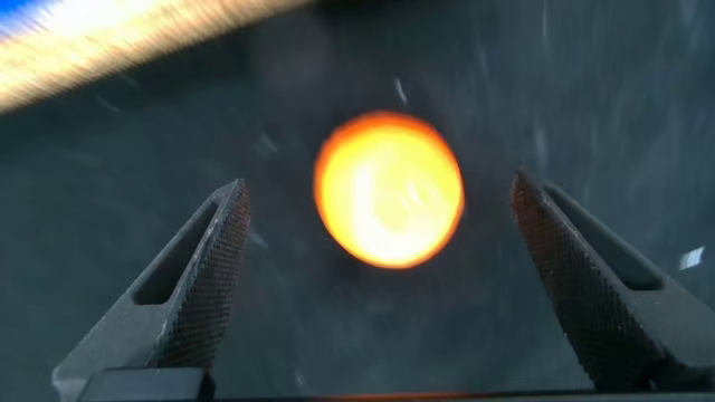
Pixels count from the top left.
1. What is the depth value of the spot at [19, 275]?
197 mm
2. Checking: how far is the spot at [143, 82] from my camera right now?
183 mm
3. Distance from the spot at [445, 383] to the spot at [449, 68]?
215 mm
